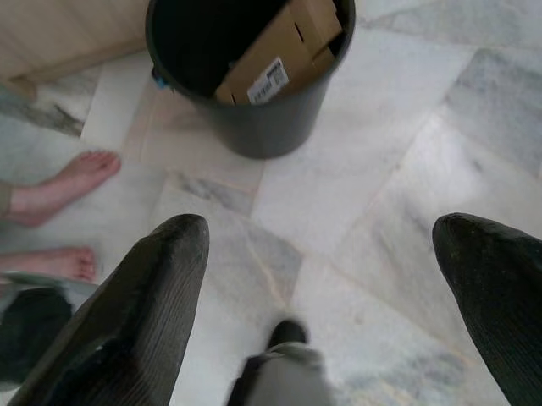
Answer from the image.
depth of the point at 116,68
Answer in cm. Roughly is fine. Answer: The point at 116,68 has a depth from the camera of 82 centimetres.
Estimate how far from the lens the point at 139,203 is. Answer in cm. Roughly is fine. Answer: Looking through the camera, the point at 139,203 is about 73 centimetres away.
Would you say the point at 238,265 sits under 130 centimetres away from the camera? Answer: yes
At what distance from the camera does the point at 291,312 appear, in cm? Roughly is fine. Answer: In camera coordinates, the point at 291,312 has a depth of 66 centimetres.
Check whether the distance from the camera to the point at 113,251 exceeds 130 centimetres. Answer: no
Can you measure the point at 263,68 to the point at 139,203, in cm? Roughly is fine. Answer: The point at 263,68 and the point at 139,203 are 38 centimetres apart.
